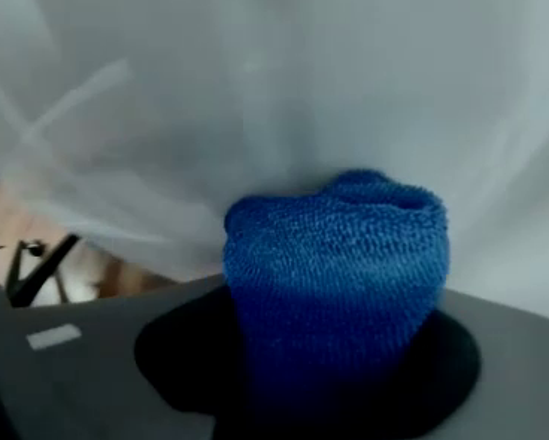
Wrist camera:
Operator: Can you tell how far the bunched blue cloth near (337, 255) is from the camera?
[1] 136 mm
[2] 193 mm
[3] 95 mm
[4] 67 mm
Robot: [4] 67 mm
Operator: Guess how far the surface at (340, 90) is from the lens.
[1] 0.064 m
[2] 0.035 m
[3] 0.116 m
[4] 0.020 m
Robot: [1] 0.064 m
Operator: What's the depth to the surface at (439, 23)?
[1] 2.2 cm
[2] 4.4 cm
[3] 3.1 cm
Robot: [2] 4.4 cm
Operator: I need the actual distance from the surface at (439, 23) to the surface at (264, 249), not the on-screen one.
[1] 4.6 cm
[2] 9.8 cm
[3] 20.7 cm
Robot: [2] 9.8 cm
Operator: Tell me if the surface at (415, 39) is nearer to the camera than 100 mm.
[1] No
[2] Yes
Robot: [2] Yes
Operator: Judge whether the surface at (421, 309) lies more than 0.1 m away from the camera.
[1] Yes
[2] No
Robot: [2] No
